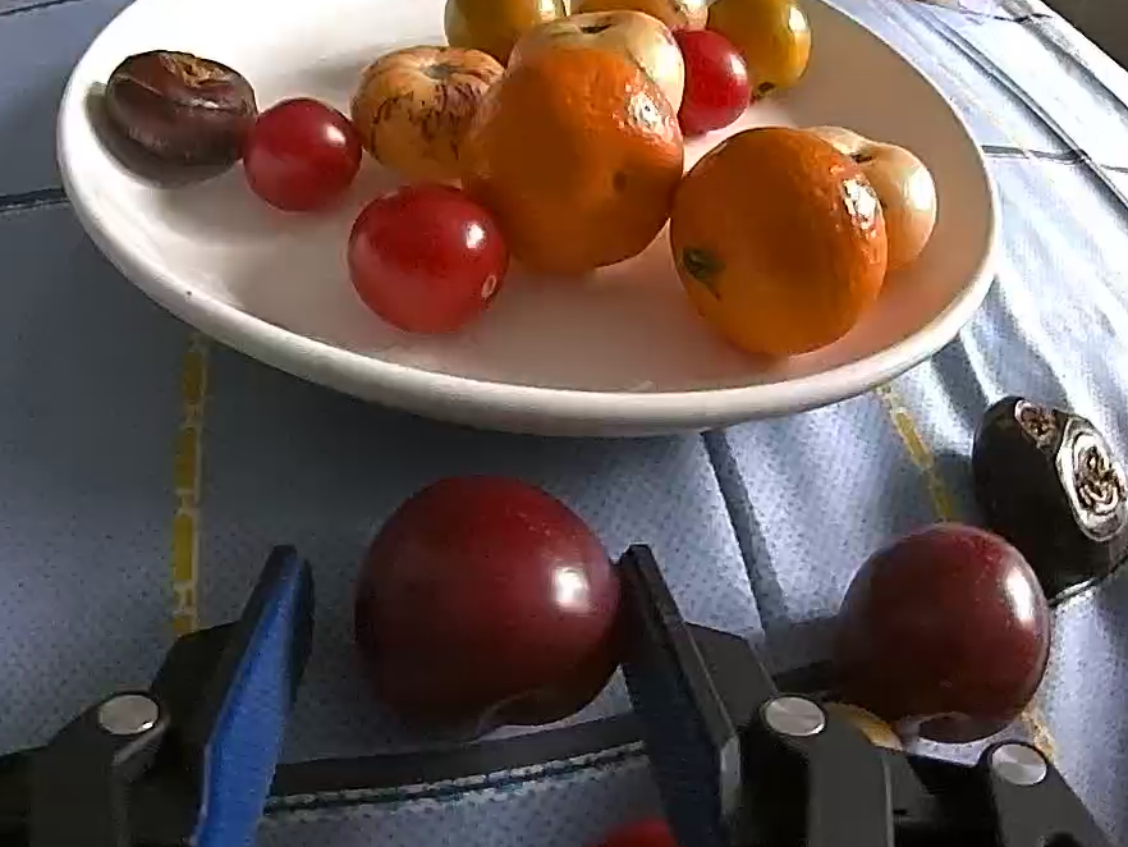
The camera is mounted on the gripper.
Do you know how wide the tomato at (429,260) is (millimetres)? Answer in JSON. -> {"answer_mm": 30}
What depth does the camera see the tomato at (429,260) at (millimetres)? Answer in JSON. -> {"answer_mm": 145}
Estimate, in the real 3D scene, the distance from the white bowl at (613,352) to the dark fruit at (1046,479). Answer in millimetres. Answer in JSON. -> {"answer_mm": 100}
